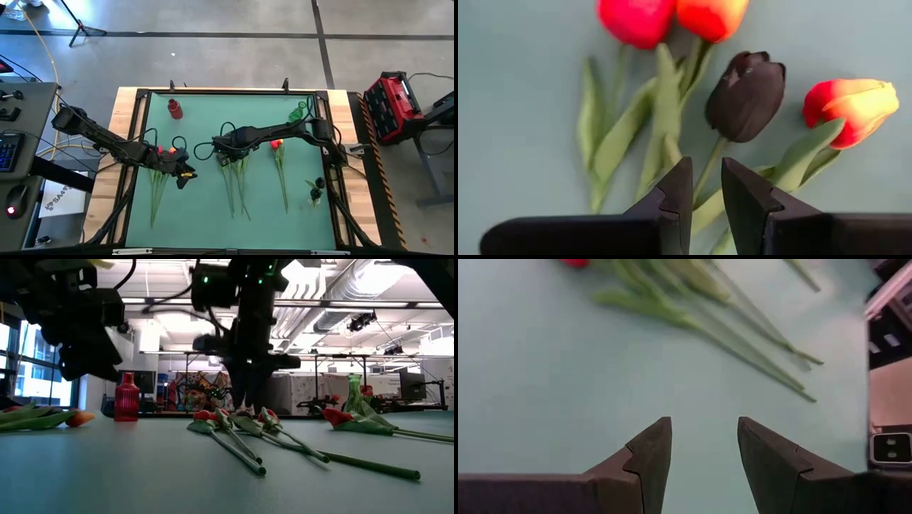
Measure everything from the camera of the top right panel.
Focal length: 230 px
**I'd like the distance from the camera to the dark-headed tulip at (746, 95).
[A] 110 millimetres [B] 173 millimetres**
[A]

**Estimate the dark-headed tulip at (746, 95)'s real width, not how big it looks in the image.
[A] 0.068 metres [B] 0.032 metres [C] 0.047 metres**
[B]

